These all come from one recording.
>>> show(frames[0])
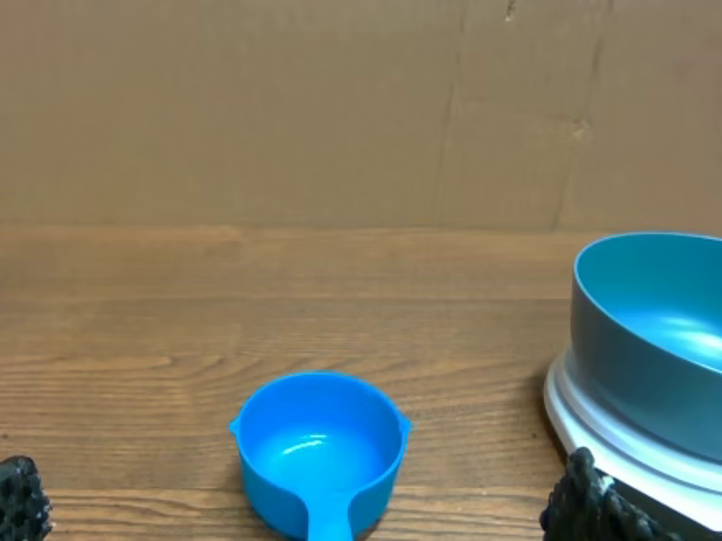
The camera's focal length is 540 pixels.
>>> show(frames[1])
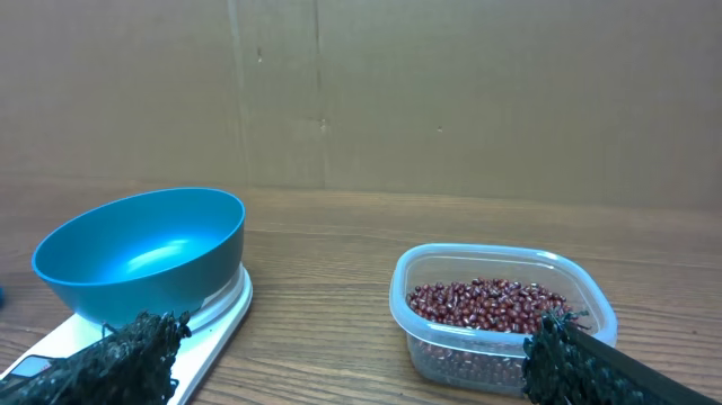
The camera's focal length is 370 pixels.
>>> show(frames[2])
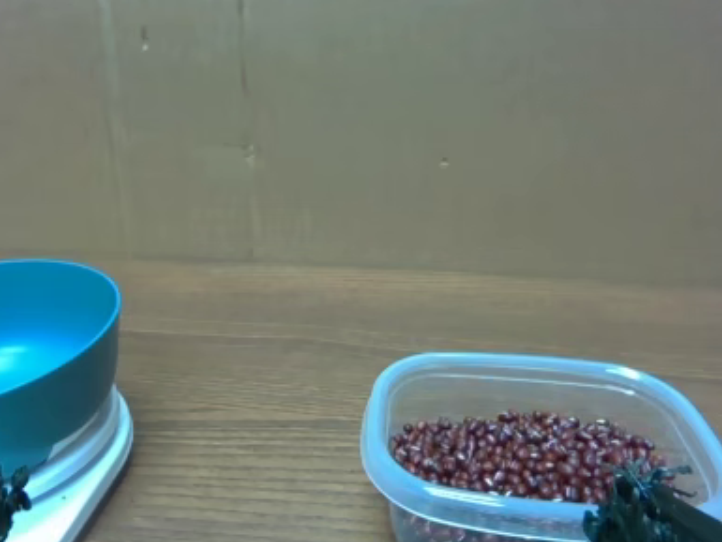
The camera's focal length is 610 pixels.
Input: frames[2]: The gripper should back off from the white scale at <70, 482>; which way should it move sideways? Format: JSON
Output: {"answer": "right"}
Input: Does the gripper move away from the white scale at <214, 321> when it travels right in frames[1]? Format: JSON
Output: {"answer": true}
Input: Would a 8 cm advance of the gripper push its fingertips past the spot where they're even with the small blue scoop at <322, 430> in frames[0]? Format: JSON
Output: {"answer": false}
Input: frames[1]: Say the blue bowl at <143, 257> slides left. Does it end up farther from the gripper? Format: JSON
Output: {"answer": true}
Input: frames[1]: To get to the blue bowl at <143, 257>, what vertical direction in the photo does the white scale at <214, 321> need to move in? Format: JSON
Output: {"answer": "up"}
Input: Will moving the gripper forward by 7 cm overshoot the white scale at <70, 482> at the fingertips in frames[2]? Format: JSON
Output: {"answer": false}
